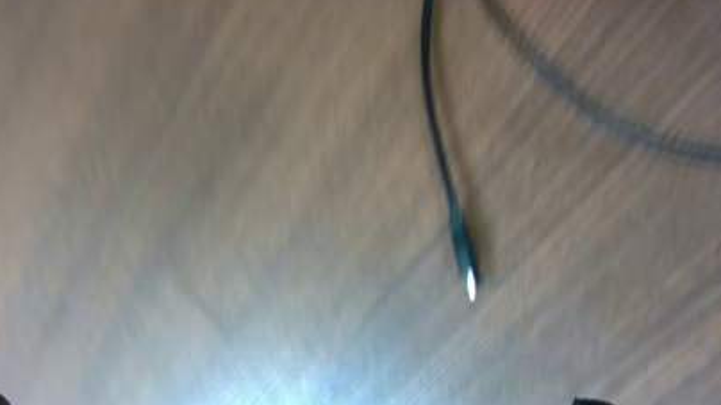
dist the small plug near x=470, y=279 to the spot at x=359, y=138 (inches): 2.8
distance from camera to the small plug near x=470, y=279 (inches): 8.7
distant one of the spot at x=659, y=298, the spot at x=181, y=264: spot at x=181, y=264
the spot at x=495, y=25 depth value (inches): 8.4
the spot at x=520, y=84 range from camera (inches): 8.3
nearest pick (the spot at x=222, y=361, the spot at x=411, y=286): spot at x=411, y=286
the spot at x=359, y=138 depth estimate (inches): 9.4
